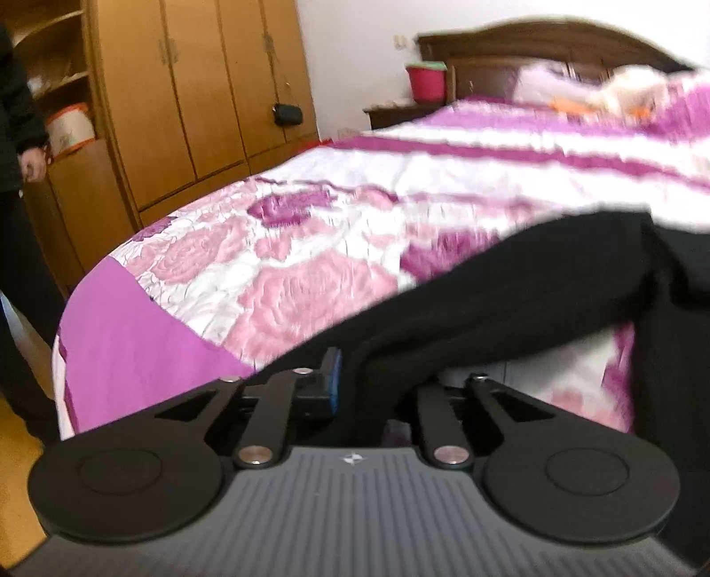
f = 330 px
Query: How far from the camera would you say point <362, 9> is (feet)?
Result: 6
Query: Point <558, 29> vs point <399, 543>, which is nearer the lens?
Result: point <399, 543>
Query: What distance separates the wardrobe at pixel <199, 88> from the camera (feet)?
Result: 5
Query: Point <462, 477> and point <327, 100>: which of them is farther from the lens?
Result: point <327, 100>
